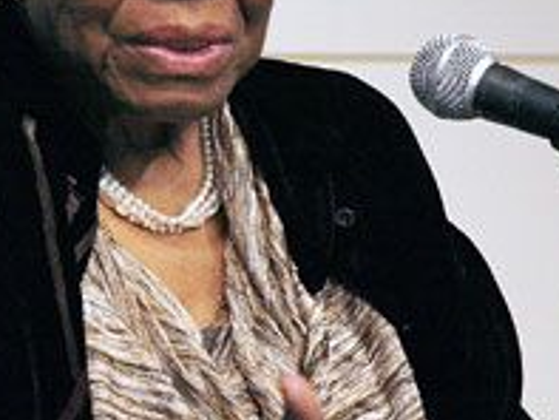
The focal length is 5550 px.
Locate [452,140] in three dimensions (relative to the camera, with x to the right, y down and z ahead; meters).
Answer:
(0.28, -0.11, 8.82)

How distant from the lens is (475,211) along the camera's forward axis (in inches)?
348

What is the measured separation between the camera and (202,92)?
5.12m

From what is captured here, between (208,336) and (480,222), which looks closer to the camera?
(208,336)

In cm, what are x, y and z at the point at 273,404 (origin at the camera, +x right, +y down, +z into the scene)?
(-1, 18, 526)

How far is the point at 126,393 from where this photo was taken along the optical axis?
5.14 meters

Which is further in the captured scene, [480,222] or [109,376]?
[480,222]

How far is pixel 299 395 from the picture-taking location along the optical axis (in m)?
3.89

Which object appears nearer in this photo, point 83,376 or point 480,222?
point 83,376

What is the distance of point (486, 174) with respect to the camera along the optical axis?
8.85 meters

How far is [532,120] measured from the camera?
4.35 m

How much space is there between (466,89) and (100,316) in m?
0.88

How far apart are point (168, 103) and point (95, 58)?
0.27ft

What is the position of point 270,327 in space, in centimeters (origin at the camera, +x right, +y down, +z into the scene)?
(-1, 11, 539)

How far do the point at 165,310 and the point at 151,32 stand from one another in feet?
1.06

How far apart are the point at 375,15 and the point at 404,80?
118 millimetres

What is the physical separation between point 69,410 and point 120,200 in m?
0.39

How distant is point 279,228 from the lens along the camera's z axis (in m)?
5.51

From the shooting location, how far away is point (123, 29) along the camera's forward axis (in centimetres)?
509

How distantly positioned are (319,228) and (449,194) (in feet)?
10.8

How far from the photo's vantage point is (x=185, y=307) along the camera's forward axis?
17.6 ft
